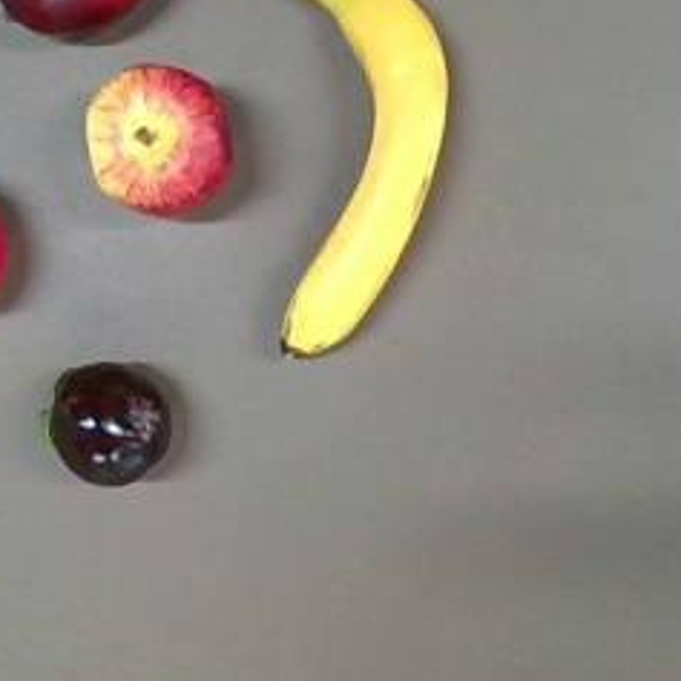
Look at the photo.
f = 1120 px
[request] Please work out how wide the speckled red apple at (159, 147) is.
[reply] 6.4 cm
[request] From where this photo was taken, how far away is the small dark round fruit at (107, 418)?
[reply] 53.3 cm
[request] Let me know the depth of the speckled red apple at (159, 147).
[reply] 50.2 cm
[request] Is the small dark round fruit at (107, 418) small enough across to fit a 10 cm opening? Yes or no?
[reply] yes
